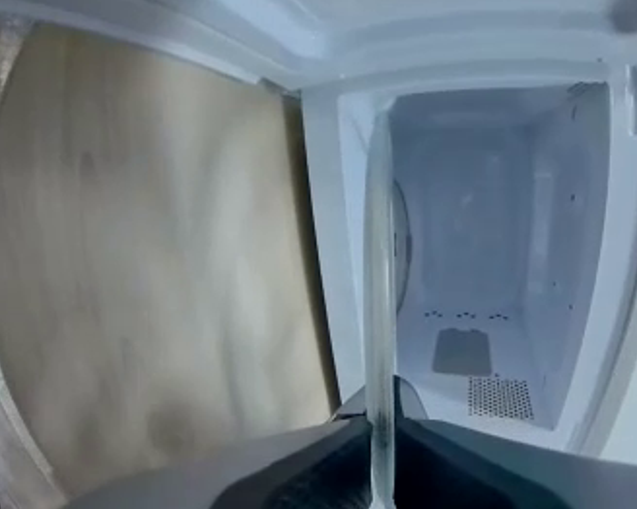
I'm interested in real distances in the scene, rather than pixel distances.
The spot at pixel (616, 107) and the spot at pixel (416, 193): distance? 12.4in
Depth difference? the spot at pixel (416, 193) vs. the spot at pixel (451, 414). 7.4in
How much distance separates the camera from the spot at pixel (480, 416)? 8.8in
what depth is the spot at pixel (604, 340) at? 5.7in
